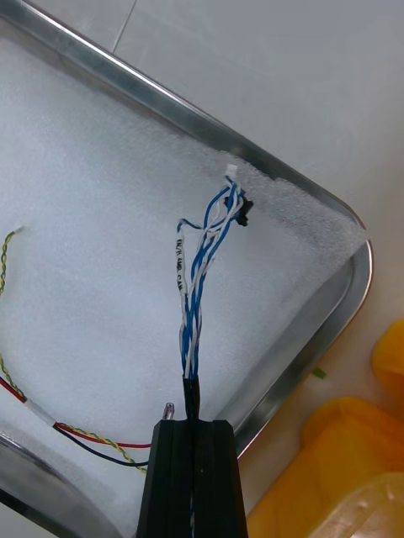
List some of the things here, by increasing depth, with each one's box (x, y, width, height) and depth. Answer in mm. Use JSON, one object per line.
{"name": "yellow plastic object", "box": [248, 398, 156, 140], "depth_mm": 145}
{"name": "metal tray", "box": [0, 0, 372, 455], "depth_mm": 161}
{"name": "white foam sheet", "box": [0, 38, 366, 498], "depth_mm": 183}

